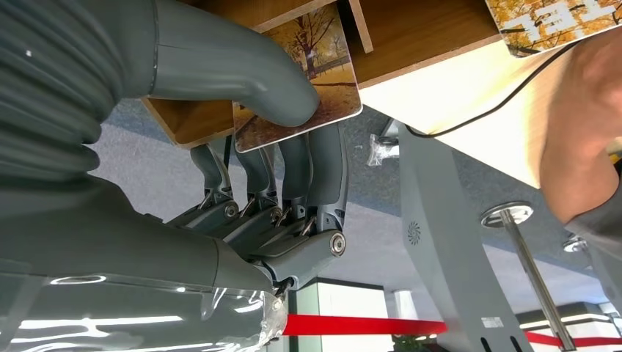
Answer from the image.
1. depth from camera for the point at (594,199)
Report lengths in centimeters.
40.0 centimetres
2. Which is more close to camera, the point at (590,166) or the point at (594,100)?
the point at (594,100)
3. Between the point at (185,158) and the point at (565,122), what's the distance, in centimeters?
156.5 centimetres
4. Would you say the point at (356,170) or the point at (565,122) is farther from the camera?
the point at (356,170)
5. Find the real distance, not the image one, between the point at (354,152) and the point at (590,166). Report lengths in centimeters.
131.8 centimetres
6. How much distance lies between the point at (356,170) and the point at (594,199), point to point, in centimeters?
140.8 centimetres
